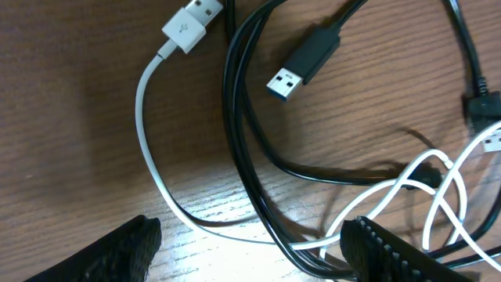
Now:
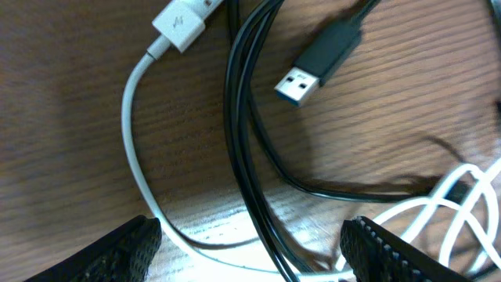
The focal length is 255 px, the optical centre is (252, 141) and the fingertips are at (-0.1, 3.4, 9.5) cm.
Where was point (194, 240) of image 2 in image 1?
[196, 217]
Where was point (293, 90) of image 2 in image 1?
[281, 88]
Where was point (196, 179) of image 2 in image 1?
[199, 164]
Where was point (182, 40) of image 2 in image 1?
[186, 43]
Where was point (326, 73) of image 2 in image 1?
[310, 73]
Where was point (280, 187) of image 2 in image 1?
[272, 171]
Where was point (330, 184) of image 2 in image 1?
[316, 169]
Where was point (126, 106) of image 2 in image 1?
[139, 100]
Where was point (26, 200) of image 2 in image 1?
[53, 181]
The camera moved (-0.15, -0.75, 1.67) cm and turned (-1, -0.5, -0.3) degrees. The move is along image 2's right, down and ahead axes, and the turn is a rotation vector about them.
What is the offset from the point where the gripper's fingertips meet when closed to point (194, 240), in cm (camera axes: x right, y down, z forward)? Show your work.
Same point in image 1: (196, 217)
Lens distortion: small
Without the rotation = (196, 217) rotated by (1, 0.5, 0.3) degrees = (198, 212)
Disparity in y = 212 - 240 = -28 px
Pixels from centre = 212 - 141 = 71 px
Depth = (focal length · move down - pixels from centre · move ahead) / disparity = (255 · (-0.75) - 71 · 1.67) / (-28) = (-191.25 - 118.57) / (-28) = -309.82 / (-28) = 11.1 cm
Right of the camera = (x - centre x) · depth / focal length = (194 - 252) · 11.1 / 255 = -2.5 cm
Down from the camera = (y - centre y) · depth / focal length = (240 - 141) · 11.1 / 255 = 4.3 cm
From the fingertips = (right, down, depth) - fingertips = (-2.5, 4.3, 11.1) - (-0.1, 3.4, 9.5) = (-2.4, 0.9, 1.6) cm
Is that point where the fingertips would close? maybe
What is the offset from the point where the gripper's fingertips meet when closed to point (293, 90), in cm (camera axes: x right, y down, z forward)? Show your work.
Same point in image 1: (281, 88)
Lens distortion: small
Without the rotation = (281, 88) rotated by (1, 0.5, 0.3) degrees = (284, 83)
Disparity in x = 284 - 293 = -9 px, too small to triangulate
Estimated depth ≈ 9.9 cm
Right of the camera = (x - centre x) · depth / focal length = (293 - 252) · 9.9 / 255 = 1.6 cm
Down from the camera = (y - centre y) · depth / focal length = (90 - 141) · 9.9 / 255 = -2.0 cm
From the fingertips = (right, down, depth) - fingertips = (1.6, -2.0, 9.9) - (-0.1, 3.4, 9.5) = (1.7, -5.4, 0.4) cm
Is that point where the fingertips would close? no
